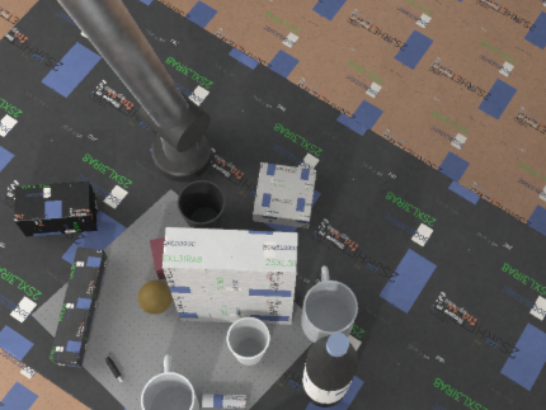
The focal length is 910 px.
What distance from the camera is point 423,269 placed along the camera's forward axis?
1579 mm

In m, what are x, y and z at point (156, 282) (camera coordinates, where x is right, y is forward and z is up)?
(-0.190, 1.518, -0.127)

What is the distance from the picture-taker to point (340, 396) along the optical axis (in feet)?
4.70

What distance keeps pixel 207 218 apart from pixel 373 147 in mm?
332

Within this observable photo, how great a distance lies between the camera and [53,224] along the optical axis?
1.55m

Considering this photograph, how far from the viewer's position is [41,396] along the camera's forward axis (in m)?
2.37

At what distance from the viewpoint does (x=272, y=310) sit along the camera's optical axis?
1458mm

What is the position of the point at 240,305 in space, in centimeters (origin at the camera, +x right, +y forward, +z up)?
(-5.0, 143.7, -15.8)

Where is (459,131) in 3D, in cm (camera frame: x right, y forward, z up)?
(55.2, 265.4, 21.9)

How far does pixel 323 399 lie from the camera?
1.42 metres

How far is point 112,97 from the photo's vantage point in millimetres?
1698

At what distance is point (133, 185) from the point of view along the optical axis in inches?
64.33

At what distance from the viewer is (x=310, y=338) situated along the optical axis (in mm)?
1521
